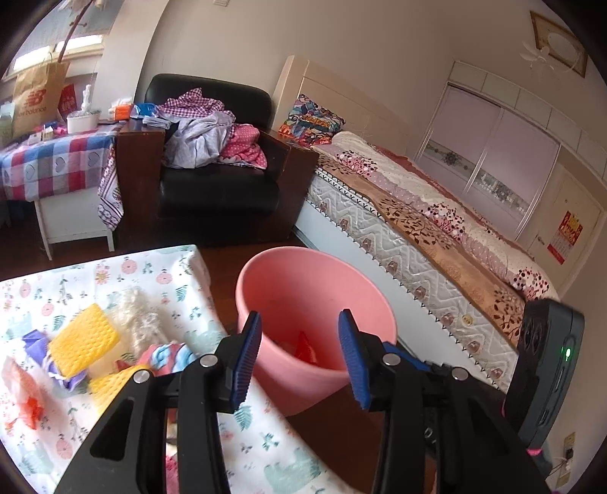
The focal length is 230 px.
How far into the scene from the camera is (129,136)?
0.549 metres

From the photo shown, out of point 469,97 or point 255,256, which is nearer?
point 255,256

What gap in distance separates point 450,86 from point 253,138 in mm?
3084

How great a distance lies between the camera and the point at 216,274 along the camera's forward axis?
964 millimetres

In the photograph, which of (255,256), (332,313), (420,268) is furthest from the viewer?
(420,268)

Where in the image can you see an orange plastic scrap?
(27, 403)

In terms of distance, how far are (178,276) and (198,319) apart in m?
0.075

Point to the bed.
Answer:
[436, 236]

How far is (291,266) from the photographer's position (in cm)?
38.4

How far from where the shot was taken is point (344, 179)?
1.054m

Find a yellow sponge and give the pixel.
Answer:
(82, 338)

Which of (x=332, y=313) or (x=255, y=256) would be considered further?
(x=332, y=313)

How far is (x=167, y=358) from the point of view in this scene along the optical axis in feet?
0.533

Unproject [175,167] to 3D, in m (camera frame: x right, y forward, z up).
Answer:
(-0.522, 0.808, 0.373)

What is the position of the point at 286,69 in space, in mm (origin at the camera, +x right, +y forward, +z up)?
(-104, 1205, 1281)

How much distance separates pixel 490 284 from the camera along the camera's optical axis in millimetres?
666

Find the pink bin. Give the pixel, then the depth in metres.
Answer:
(315,289), 0.418 metres

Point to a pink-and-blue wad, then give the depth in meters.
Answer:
[167, 352], 0.165 meters

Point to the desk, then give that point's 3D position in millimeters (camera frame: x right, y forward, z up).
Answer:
(159,274), at (-194, 277, -21)

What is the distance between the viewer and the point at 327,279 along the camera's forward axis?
405mm

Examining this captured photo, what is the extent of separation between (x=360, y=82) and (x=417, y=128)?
126.0 centimetres

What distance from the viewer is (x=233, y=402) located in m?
0.065

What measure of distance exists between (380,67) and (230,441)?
8.181 feet
